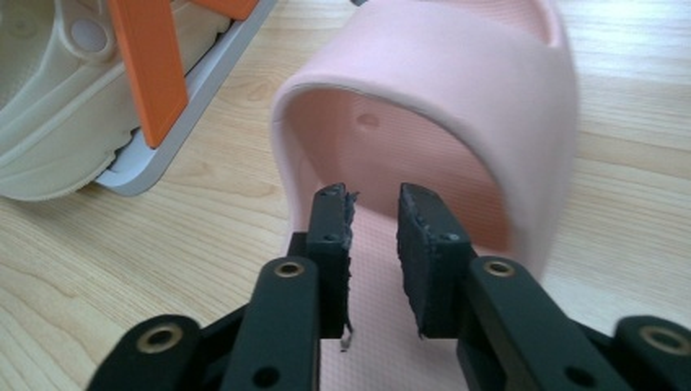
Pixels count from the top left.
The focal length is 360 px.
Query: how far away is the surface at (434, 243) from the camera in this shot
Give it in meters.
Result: It's about 0.074 meters away.
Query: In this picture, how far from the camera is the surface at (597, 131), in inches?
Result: Somewhere near 6.1 inches.
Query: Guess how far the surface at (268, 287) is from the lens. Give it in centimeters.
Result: It's about 6.6 centimeters away.
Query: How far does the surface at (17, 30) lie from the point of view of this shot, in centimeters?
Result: 17.1 centimeters or so.
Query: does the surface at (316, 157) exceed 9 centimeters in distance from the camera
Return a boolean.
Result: True
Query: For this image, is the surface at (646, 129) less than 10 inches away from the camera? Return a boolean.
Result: True
